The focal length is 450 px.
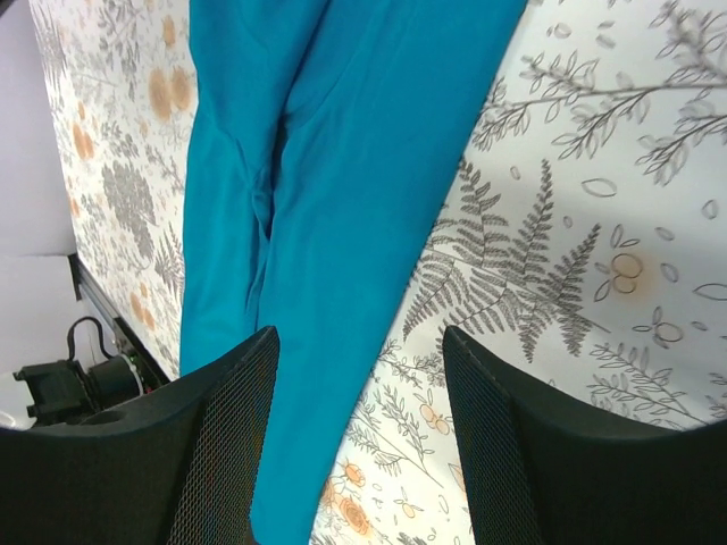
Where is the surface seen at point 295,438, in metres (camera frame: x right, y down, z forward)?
(-0.051, 0.120, 0.332)

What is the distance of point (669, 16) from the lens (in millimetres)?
119

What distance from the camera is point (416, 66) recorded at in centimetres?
17.5

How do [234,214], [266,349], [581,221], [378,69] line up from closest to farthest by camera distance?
[266,349] < [581,221] < [378,69] < [234,214]

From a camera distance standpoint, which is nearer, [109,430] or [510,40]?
[109,430]

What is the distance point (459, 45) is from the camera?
16.1 cm

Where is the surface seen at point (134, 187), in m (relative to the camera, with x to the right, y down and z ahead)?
(-0.234, -0.091, 0.451)

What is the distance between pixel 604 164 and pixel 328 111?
12.7 cm

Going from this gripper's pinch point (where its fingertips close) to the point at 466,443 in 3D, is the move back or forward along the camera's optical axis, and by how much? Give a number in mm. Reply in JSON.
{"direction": "back", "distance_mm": 33}

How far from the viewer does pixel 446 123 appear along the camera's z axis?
6.80 inches

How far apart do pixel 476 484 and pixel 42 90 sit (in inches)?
30.64

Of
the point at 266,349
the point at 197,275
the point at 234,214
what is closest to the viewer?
the point at 266,349

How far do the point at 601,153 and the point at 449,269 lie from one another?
76 millimetres

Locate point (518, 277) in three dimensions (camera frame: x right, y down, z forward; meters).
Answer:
(0.060, 0.000, 0.172)

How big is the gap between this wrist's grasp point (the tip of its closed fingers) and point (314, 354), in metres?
0.140

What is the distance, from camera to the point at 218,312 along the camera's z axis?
0.373 m

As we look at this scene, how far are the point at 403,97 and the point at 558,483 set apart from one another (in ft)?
0.525

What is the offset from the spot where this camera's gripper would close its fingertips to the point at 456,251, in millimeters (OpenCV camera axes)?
(41, -30, 41)

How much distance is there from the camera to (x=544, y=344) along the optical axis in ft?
0.563

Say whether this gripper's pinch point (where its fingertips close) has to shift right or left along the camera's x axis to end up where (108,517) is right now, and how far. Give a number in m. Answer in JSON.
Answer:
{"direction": "left", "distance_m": 0.032}

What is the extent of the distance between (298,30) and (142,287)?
1.345ft

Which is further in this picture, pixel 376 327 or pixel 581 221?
pixel 376 327

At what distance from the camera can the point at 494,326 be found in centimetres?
18.6

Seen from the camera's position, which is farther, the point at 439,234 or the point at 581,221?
the point at 439,234

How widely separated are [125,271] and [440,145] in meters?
0.503

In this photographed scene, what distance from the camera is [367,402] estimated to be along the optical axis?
0.264 m

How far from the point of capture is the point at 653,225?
0.442 feet
